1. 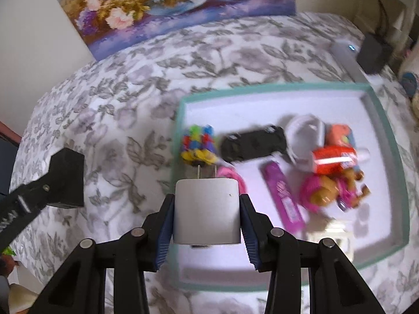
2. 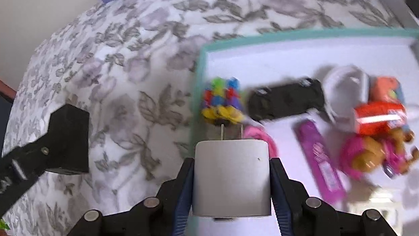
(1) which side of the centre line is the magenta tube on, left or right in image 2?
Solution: right
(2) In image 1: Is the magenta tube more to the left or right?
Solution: right
